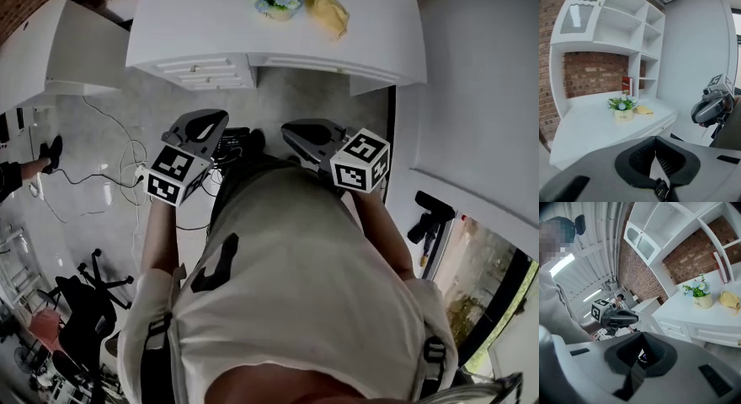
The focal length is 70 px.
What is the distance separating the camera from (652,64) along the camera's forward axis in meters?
0.839

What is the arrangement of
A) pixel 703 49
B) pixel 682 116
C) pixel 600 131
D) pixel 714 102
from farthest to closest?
pixel 682 116
pixel 703 49
pixel 600 131
pixel 714 102

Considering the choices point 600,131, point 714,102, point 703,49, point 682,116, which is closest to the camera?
point 714,102

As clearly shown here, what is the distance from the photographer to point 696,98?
0.720 m

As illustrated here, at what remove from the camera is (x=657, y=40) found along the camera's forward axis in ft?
2.323

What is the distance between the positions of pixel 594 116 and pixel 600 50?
58.9 cm

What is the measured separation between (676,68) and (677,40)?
0.425 m

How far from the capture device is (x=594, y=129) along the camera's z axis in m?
0.364

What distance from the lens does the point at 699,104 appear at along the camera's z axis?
173 millimetres

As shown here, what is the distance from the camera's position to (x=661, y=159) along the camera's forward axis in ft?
0.269

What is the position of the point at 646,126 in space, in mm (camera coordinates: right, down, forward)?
(33, 155, 409)

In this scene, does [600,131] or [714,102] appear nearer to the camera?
[714,102]

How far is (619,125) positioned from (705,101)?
44.1 cm

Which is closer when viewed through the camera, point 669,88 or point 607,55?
point 607,55

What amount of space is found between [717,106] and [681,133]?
1121 millimetres

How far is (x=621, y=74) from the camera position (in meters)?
0.893

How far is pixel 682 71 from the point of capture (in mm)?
789

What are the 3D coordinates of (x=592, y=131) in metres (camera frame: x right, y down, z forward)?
(-0.266, 0.163, 0.352)

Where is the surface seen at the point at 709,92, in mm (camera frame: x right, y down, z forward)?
(218, -27, 157)

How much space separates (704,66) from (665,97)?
0.718 metres

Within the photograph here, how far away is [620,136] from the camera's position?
33.3cm

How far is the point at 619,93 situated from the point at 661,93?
26.23 inches

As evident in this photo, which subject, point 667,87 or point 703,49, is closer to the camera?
point 703,49
